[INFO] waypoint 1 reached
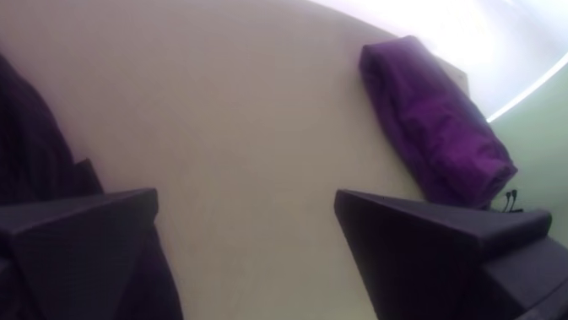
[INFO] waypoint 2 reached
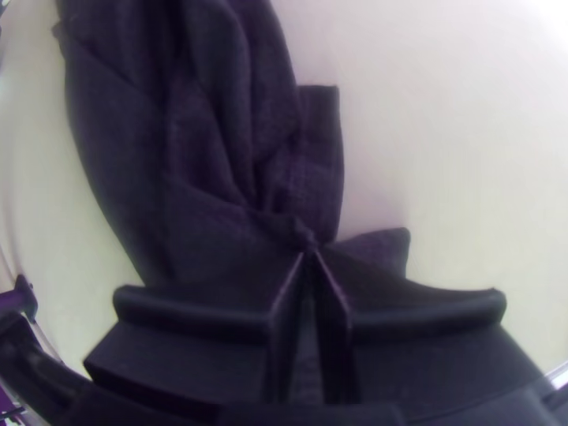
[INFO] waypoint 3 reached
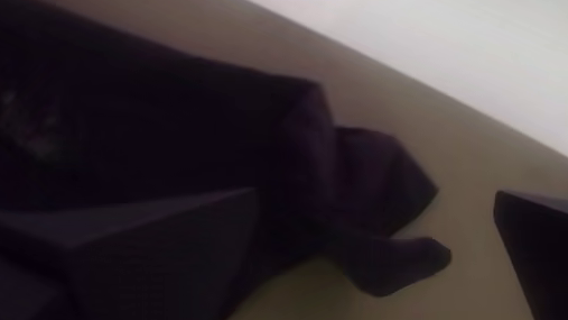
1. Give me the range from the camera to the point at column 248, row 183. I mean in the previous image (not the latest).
5.9 inches
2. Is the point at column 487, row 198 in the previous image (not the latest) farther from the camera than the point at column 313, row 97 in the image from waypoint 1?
no
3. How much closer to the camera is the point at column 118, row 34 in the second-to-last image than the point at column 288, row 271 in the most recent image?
4.7 inches
